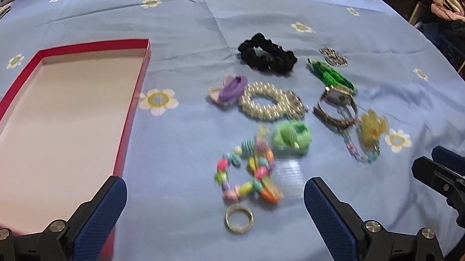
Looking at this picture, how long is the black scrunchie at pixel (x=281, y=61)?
About 0.084 meters
